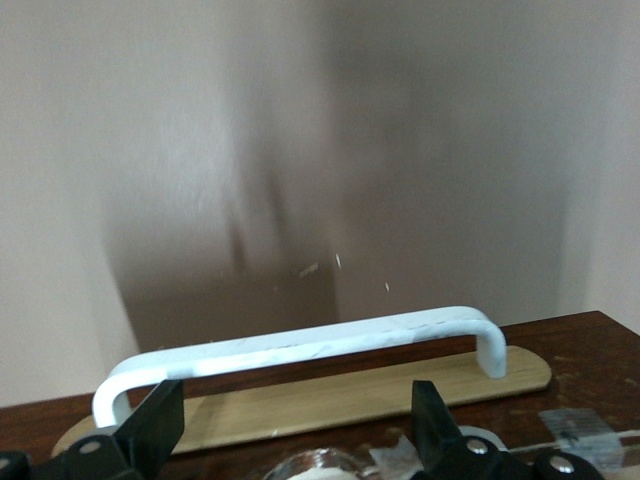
Q: The gripper should point straight at the handle. How far must it move in each in-plane direction?
A: You point straight at the handle after moving 23 millimeters right and 23 millimeters up.
